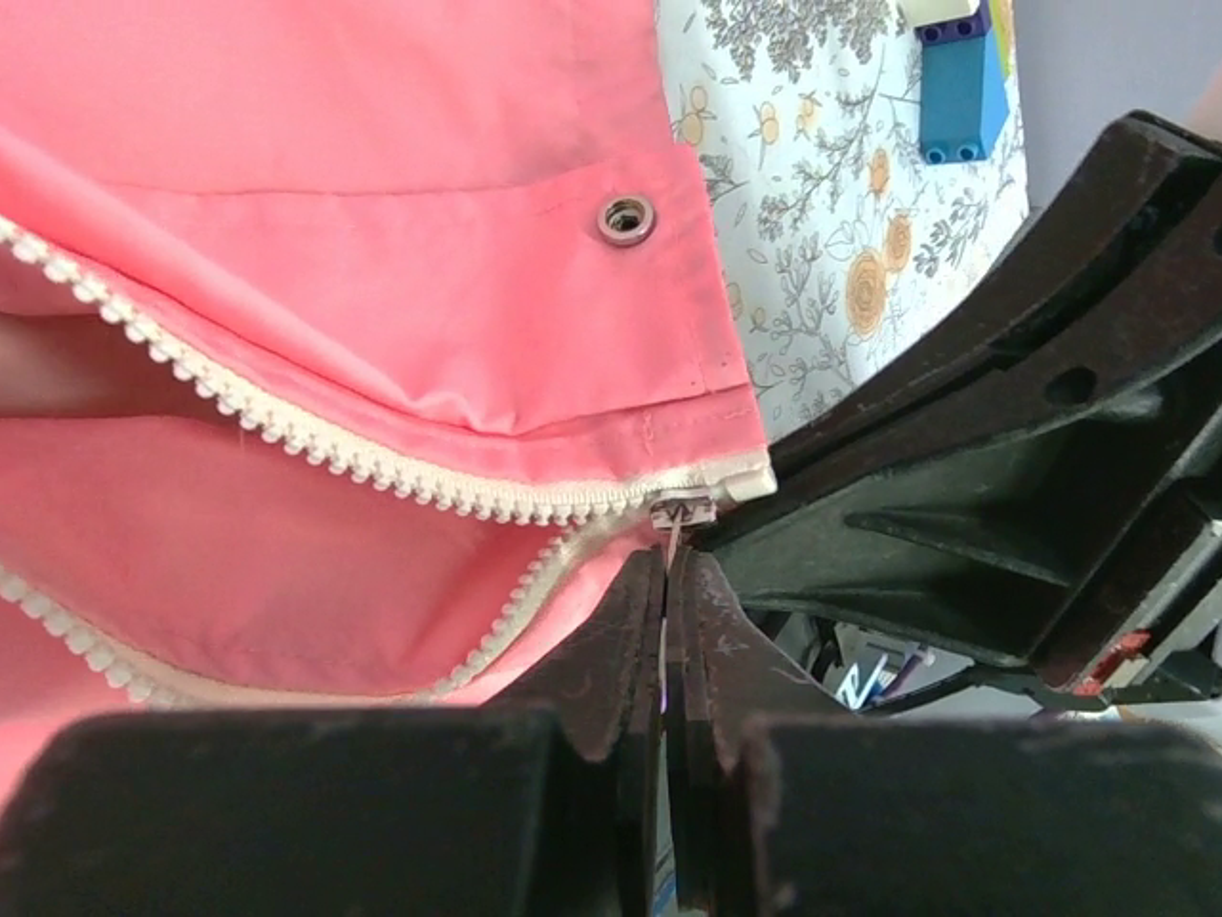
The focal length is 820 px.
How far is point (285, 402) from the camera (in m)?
0.13
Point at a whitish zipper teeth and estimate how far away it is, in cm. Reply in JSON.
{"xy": [556, 505], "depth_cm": 14.2}
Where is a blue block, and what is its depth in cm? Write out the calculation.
Position in the image: (961, 96)
Opposite edges: (923, 97), (1007, 97)
Size in pixels = 1007 - 923 = 84 px
Actual size ≈ 4.2 cm
Distance = focal length * actual size / size in pixels = 820 * 4.2 / 84 = 41.0 cm
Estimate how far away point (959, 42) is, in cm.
38.9
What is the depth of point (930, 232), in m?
0.44
